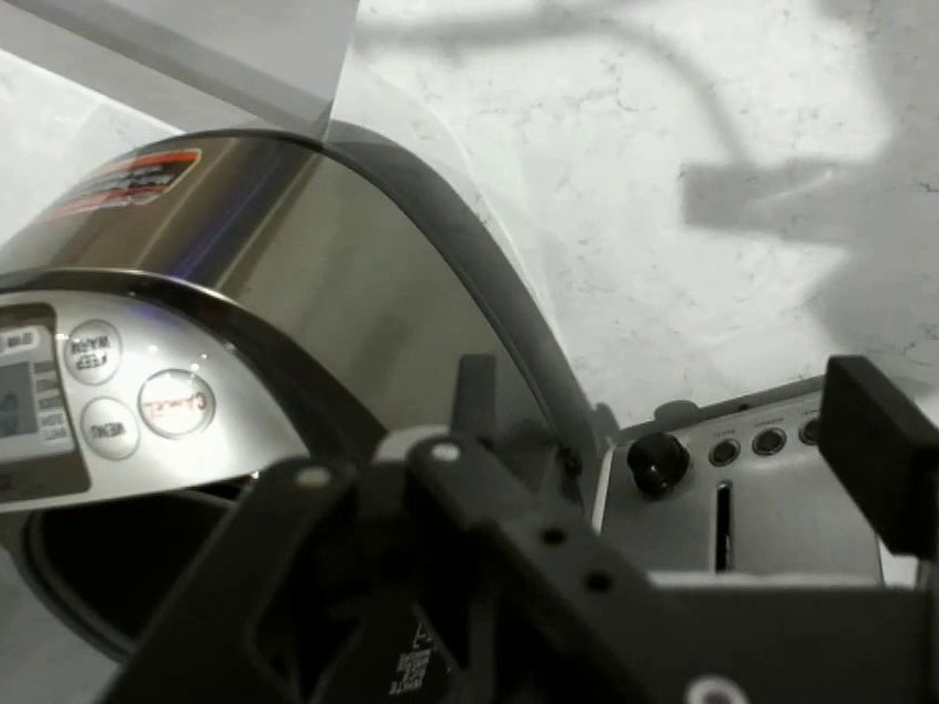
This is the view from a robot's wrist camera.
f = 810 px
Which way should the gripper drift, right or left, to bump into the black dial at (658, 457)?
Answer:
Right.
Would a block dropped immediately to the image-left of the rice cooker at (227, 316) crowd the space between the rice cooker at (227, 316) and the black dial at (658, 457)?
Answer:
No.
First claim: the black dial at (658, 457) is closer to the camera than the rice cooker at (227, 316). Second claim: the rice cooker at (227, 316) is closer to the camera than the black dial at (658, 457). Which should be accepted, the second claim or the first claim?
Answer:
The second claim.
Is `depth(the rice cooker at (227, 316)) - depth(the black dial at (658, 457))` negative or positive?
Answer:
Negative.
Ranking the objects by how close they appear to the image's bottom edge, closest first, does the black dial at (658, 457) rank above the rice cooker at (227, 316)?
Answer:
Yes.
